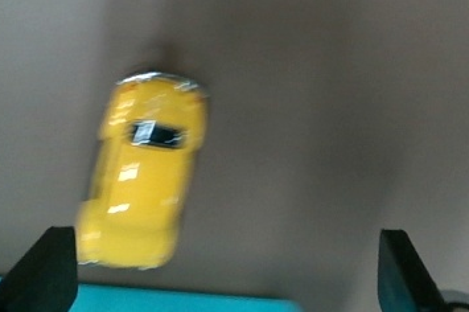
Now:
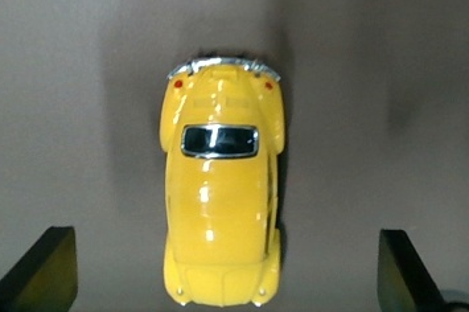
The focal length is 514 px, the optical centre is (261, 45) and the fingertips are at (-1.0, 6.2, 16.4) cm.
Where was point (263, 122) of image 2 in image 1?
[191, 126]
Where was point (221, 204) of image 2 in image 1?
[149, 186]
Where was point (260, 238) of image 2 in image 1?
[170, 215]
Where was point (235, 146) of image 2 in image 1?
[168, 141]
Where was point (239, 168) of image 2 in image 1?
[169, 159]
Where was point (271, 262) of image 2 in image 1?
[172, 234]
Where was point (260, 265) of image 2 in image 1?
[164, 235]
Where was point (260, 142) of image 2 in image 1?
[187, 141]
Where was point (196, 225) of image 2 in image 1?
[125, 199]
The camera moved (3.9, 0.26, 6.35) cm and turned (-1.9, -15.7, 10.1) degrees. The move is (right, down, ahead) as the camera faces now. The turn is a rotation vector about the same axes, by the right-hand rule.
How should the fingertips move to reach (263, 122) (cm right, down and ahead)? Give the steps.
In image 1: (191, 126)
Lens distortion: small
Corrected for the turn = (191, 126) rotated by (1.9, 15.7, -10.1) degrees = (346, 107)
Disparity in x = 346 - 263 = 83 px
Pixels from centre = 346 - 261 = 85 px
Depth = (focal length * move right - pixels from centre * move ahead) / disparity = (514 * 3.9 - 85 * 6.35) / 83 = (2004.6 - 539.75) / 83 = 1464.85 / 83 = 17.6 cm
Right of the camera = (x - centre x) * depth / focal length = (263 - 261) * 17.6 / 514 = 0.1 cm
Down from the camera = (y - centre y) * depth / focal length = (122 - 45) * 17.6 / 514 = 2.6 cm
From the fingertips = (right, down, depth) - fingertips = (0.1, 2.6, 17.6) - (-1.0, 6.2, 16.4) = (1.1, -3.6, 1.2) cm
Between the fingers? no
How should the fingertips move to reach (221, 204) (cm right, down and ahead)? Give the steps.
In image 1: (149, 186)
Lens distortion: small
Corrected for the turn = (149, 186) rotated by (1.9, 15.7, -10.1) degrees = (315, 171)
Disparity in x = 315 - 221 = 94 px
Pixels from centre = 315 - 261 = 54 px
Depth = (focal length * move right - pixels from centre * move ahead) / disparity = (514 * 3.9 - 54 * 6.35) / 94 = (2004.6 - 342.9) / 94 = 1661.7 / 94 = 17.7 cm
Right of the camera = (x - centre x) * depth / focal length = (221 - 261) * 17.7 / 514 = -1.4 cm
Down from the camera = (y - centre y) * depth / focal length = (204 - 45) * 17.7 / 514 = 5.5 cm
From the fingertips = (right, down, depth) - fingertips = (-1.4, 5.5, 17.7) - (-1.0, 6.2, 16.4) = (-0.4, -0.7, 1.3) cm
Between the fingers? maybe
